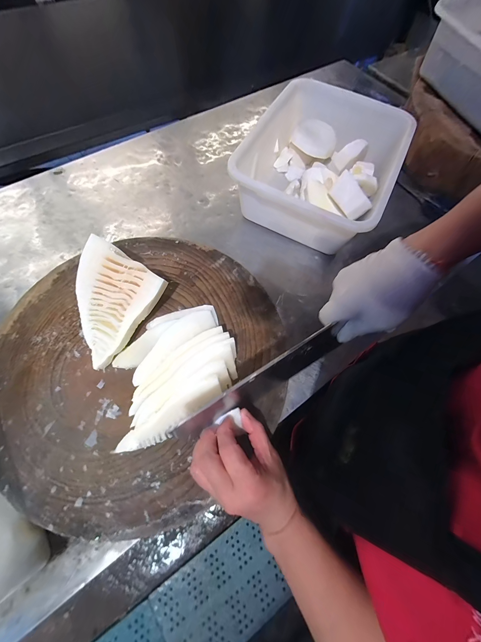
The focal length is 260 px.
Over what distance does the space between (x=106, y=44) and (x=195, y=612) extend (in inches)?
82.76

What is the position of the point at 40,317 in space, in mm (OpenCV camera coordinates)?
(-291, -5, 376)

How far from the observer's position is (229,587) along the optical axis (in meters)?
0.935

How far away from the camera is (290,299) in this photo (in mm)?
536

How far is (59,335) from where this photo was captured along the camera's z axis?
0.368 metres

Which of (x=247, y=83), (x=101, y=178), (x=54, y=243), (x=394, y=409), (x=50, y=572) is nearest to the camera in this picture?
(x=394, y=409)

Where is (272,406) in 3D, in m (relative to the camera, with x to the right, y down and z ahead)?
(0.043, 0.114, 0.344)

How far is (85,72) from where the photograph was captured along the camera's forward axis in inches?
43.36

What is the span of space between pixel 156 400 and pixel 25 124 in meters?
1.787

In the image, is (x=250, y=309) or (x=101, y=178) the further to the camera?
(x=101, y=178)

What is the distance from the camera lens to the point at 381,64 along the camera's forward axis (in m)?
0.817

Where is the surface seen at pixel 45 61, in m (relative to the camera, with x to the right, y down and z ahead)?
(-0.819, -1.093, 1.090)

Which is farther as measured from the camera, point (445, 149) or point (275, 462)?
point (445, 149)

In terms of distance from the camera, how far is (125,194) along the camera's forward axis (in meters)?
0.617

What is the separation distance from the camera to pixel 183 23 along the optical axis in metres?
0.846

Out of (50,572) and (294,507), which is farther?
(50,572)

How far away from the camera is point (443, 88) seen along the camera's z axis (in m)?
0.582

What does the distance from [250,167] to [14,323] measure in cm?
52.9

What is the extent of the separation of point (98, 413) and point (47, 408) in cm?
6.4

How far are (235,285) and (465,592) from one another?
36.4cm

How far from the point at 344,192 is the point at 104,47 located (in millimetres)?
1207

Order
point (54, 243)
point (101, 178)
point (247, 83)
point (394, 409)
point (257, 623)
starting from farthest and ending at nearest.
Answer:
point (247, 83)
point (257, 623)
point (101, 178)
point (54, 243)
point (394, 409)

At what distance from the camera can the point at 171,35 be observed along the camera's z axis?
883 millimetres
